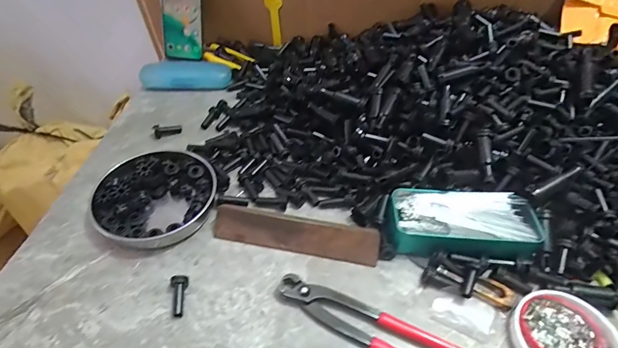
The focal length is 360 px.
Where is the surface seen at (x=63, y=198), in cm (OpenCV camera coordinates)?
(-31.5, 3.2, 45.5)

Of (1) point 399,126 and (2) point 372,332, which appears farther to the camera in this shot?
(1) point 399,126

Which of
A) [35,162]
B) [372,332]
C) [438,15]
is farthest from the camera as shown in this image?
[35,162]

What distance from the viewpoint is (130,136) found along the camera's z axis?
54.9cm

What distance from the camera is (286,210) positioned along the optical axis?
445 mm

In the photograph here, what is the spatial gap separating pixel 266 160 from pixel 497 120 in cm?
29.8

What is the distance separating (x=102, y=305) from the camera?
355mm

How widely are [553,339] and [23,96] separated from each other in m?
1.112

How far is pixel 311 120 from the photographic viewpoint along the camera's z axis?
0.541m

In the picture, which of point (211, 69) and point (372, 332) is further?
point (211, 69)

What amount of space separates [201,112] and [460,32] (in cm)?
41.7

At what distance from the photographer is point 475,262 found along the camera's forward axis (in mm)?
378

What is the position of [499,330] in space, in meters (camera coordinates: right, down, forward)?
(0.182, 0.150, 0.350)

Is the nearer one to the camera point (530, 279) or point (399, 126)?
point (530, 279)

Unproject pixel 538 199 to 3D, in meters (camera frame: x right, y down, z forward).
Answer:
(0.257, 0.029, 0.415)

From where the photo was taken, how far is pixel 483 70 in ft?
1.613

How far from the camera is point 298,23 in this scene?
714mm

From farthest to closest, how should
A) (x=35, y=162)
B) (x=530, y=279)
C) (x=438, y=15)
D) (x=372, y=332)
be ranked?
(x=35, y=162) → (x=438, y=15) → (x=530, y=279) → (x=372, y=332)

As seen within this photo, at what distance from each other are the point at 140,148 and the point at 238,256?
25.5 cm

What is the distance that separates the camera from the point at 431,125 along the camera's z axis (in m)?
0.468

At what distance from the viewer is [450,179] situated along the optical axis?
16.26 inches

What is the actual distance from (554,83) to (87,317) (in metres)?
0.642

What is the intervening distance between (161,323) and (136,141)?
30.1 centimetres
